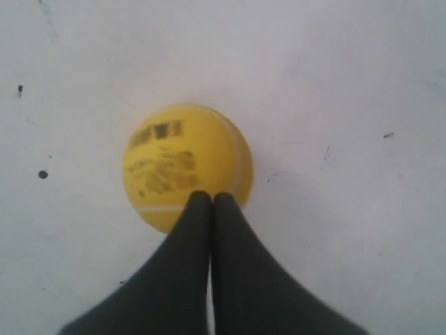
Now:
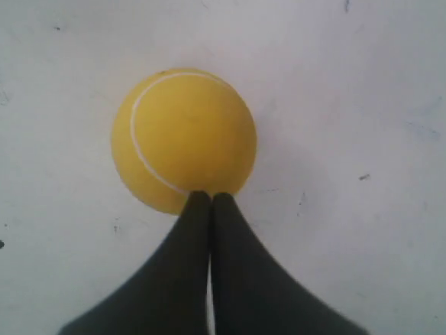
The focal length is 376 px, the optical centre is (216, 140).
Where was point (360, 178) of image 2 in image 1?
[384, 136]
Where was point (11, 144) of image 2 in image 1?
[58, 81]
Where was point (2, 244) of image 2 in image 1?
[46, 175]
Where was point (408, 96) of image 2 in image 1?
[432, 57]
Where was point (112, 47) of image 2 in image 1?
out of view
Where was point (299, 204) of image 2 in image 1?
[323, 158]
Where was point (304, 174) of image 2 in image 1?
[328, 129]
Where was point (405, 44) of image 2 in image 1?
[430, 5]
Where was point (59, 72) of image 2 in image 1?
[103, 15]
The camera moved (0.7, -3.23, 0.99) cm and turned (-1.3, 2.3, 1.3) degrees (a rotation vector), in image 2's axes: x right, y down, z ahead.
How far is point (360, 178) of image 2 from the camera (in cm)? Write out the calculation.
Same point in image 1: (384, 136)
Lens distortion: small
Corrected for the turn = (384, 136) rotated by (1.3, -2.3, -1.3) degrees = (366, 124)
Disparity in y = 124 - 178 = -54 px
Pixels from centre = 124 - 140 = -16 px
Depth = (focal length * move down - pixels from centre * move ahead) / disparity = (376 * (-3.23) - (-16) * 0.99) / (-54) = (-1214.48 - (-15.84)) / (-54) = -1198.64 / (-54) = 22.2 cm
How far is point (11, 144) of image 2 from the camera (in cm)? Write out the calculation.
Same point in image 1: (58, 81)
Lens distortion: small
Corrected for the turn = (58, 81) rotated by (1.3, -2.3, -1.3) degrees = (38, 75)
Disparity in y = 75 - 144 = -69 px
Pixels from centre = 75 - 140 = -65 px
Depth = (focal length * move down - pixels from centre * move ahead) / disparity = (376 * (-3.23) - (-65) * 0.99) / (-69) = (-1214.48 - (-64.35)) / (-69) = -1150.13 / (-69) = 16.7 cm
